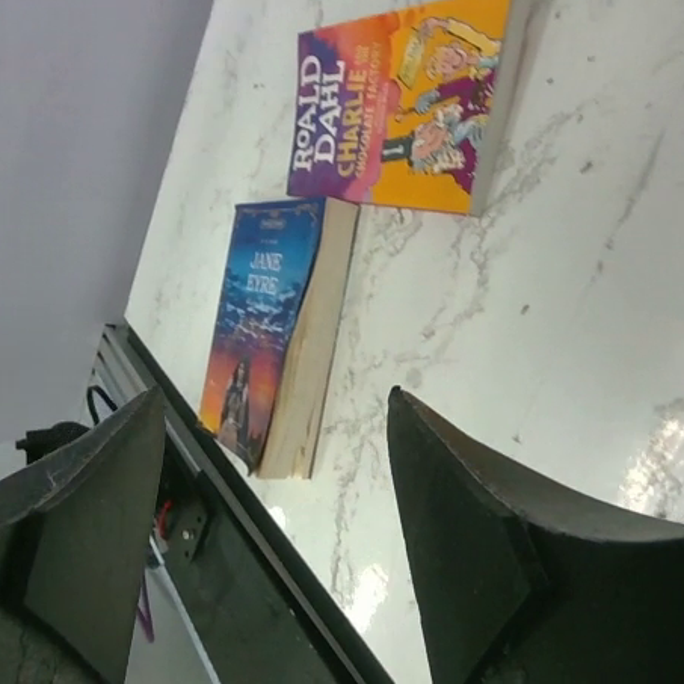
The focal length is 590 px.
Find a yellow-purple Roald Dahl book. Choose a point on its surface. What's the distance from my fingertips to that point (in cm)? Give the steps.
Where the fingertips would meet: pixel (275, 405), depth ≈ 14.9 cm
Yellow-purple Roald Dahl book: pixel (403, 98), depth ≈ 38.9 cm
Ahead = object depth − fingertip depth = 38.9 − 14.9 = 24.0 cm
Right of the fingertips ≈ 8.2 cm
Down from the fingertips ≈ -16.9 cm
Distance = √(ahead² + right² + down²) = √(24.0² + 8.2² + (-16.9)²) = 30.5 cm
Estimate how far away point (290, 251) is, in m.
0.453
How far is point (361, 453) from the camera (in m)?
0.406
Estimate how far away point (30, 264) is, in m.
0.779
